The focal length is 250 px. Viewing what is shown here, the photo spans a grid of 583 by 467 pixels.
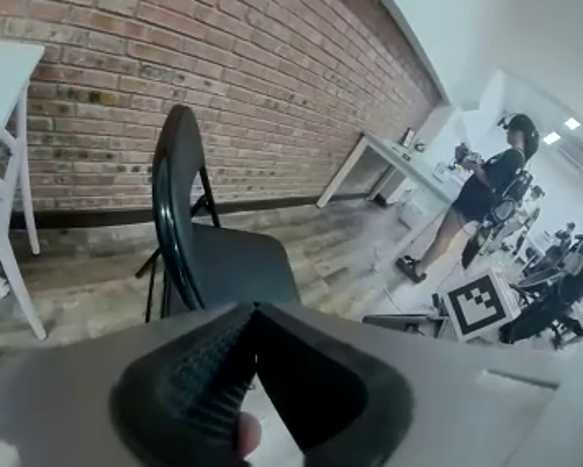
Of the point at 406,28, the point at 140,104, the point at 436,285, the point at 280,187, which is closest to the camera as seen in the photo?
the point at 140,104

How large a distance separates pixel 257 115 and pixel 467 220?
71.39 inches

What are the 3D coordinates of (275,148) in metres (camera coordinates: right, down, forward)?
(-0.081, -0.471, 1.308)

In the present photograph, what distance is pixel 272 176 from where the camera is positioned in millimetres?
1491

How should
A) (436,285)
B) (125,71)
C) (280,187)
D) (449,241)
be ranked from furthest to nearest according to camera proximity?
(436,285) → (449,241) → (280,187) → (125,71)

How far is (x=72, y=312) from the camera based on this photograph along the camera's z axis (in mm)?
676

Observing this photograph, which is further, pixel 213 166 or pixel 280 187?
pixel 280 187

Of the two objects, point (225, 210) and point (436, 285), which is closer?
point (225, 210)

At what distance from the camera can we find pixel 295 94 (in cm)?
107.9

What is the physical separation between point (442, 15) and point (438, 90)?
3.956ft

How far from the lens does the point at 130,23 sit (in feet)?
1.48

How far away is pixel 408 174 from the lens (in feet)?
5.33

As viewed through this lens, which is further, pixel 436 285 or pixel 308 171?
pixel 436 285

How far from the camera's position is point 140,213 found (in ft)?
3.44

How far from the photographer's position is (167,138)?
29.3cm

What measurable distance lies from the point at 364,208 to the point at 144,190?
228.1cm

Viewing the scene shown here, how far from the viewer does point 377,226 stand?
2.56m

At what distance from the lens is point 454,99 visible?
2.11 metres

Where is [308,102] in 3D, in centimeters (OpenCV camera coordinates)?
(10.4, -68.1, 117.7)

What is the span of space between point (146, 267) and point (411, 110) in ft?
7.99

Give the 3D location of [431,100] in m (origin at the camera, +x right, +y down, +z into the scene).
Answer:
(1.500, -1.301, 2.183)

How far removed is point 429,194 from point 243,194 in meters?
1.23

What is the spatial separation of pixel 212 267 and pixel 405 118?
225.1 centimetres
